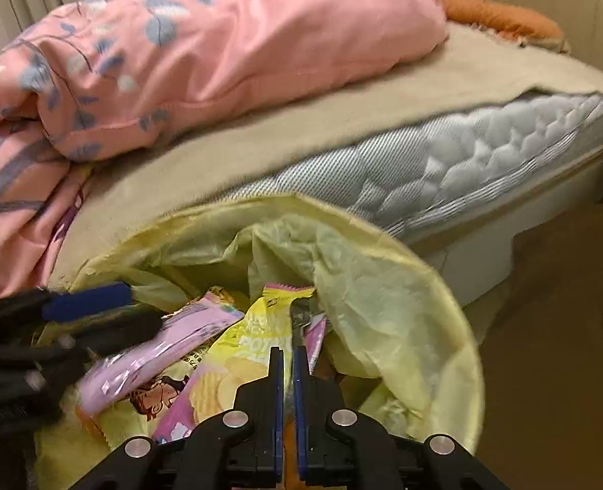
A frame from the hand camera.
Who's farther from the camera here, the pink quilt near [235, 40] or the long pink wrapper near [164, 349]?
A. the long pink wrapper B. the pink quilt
B
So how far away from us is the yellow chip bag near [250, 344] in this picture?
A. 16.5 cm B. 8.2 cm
A
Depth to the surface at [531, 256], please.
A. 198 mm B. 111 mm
A
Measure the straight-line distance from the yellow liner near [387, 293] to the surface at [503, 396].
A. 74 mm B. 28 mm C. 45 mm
A
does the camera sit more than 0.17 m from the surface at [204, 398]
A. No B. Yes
A
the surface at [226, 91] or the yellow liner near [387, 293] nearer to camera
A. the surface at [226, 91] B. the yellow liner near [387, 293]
B
